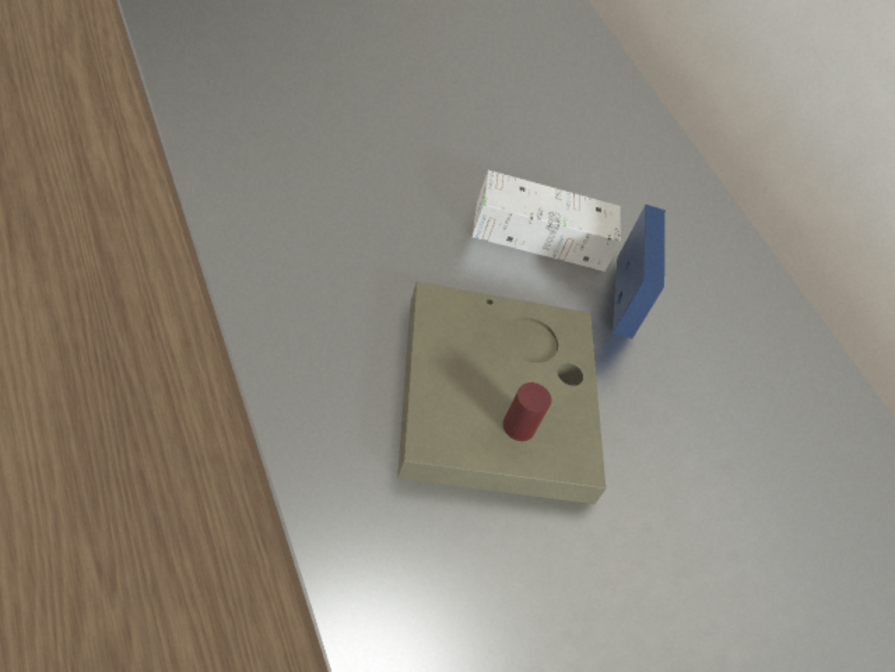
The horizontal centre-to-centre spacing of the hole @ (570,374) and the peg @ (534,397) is 76 mm.
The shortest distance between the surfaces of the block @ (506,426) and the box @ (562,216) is 83 mm.
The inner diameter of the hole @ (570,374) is 23 mm.
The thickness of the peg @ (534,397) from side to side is 27 mm.
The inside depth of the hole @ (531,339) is 4 mm.
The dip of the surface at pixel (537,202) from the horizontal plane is 0°.
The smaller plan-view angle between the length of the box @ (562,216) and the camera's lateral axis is 7°.
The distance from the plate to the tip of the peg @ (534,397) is 42 mm.
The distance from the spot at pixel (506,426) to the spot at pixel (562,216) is 247 mm.
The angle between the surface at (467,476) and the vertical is 1°.
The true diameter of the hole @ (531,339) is 49 mm.
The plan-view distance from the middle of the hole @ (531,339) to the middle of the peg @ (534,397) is 92 mm.
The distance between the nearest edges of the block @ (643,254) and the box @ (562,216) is 12 mm.
